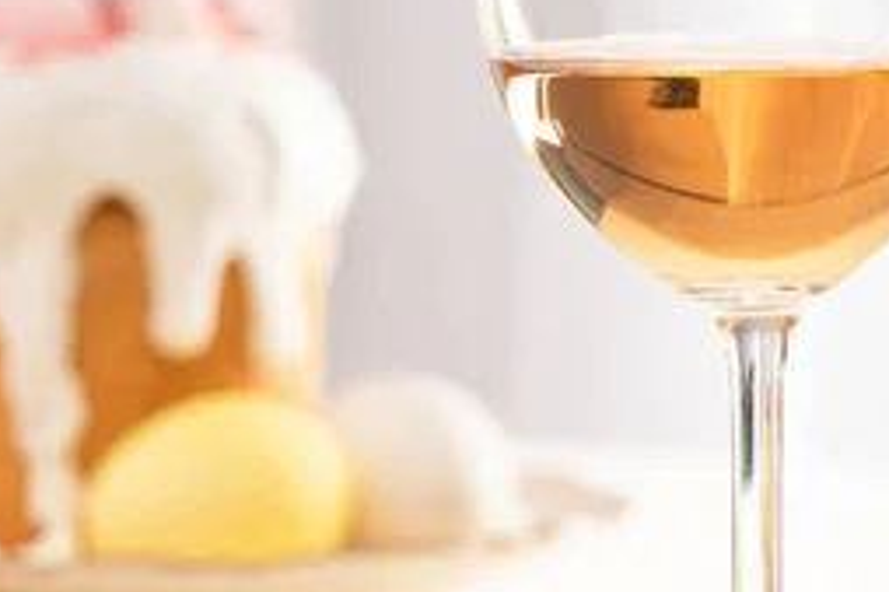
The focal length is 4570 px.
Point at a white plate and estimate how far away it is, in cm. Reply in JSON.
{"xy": [173, 590], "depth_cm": 95.2}
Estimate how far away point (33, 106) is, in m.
1.03
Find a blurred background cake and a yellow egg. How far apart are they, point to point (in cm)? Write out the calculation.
Blurred background cake: pixel (92, 225), depth ~ 103.3 cm
Yellow egg: pixel (225, 485), depth ~ 97.3 cm
Offset in the image plane ~ 6.6 cm
Depth offset = 103.3 - 97.3 = 6.0 cm
Distance = sqrt(offset in the image plane**2 + depth offset**2) = sqrt(6.6**2 + 6.0**2) = 8.9 cm
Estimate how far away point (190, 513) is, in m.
0.97
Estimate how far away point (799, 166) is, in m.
0.67
